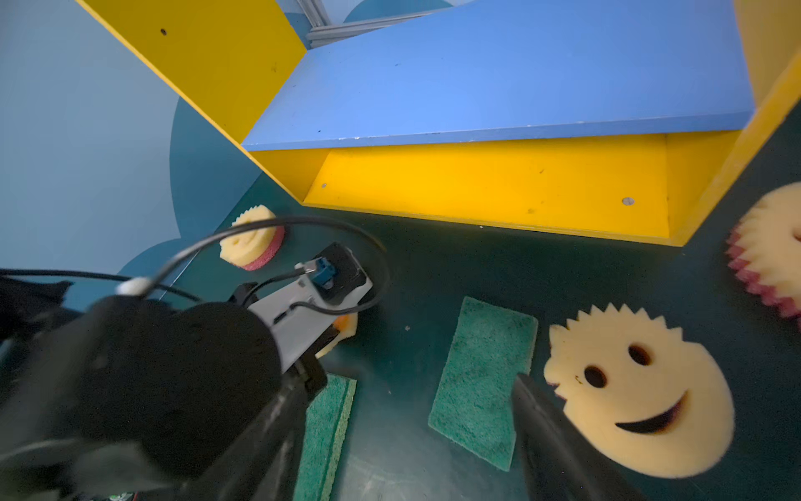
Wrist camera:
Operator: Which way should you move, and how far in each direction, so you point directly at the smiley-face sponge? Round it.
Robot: Shift it 16 centimetres to the right and 9 centimetres down.
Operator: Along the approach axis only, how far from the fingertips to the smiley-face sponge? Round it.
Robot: The smiley-face sponge is 6 centimetres ahead.
